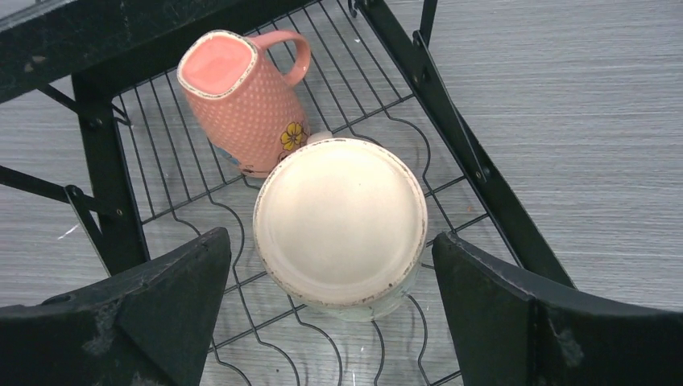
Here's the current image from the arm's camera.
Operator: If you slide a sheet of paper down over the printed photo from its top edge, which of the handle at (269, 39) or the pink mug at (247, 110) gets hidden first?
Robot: the handle
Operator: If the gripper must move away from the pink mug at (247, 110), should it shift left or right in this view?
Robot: right
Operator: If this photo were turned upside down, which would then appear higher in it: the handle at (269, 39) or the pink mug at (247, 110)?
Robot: the pink mug
